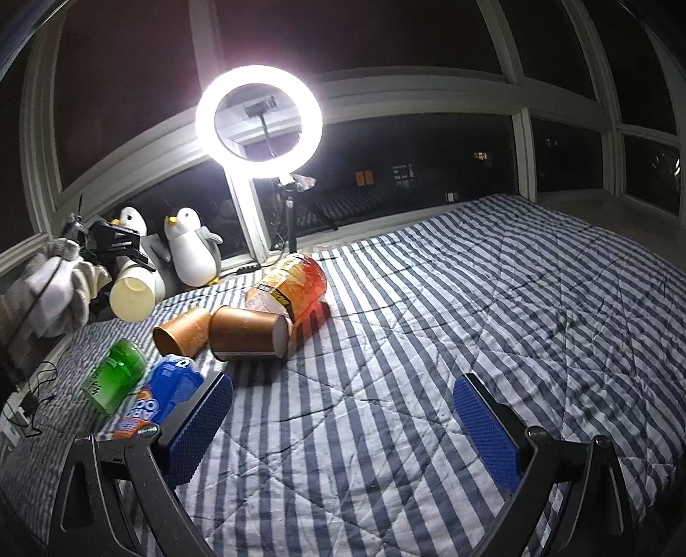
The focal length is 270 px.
Operator: which is deeper the spot at pixel (195, 322) or the spot at pixel (372, 369)
Robot: the spot at pixel (195, 322)
Operator: Is the spot at pixel (341, 524) set back farther from the camera than the spot at pixel (473, 352)?
Robot: no
Operator: At what distance from the camera does the spot at pixel (453, 341) appear?
Robot: ~0.280 meters
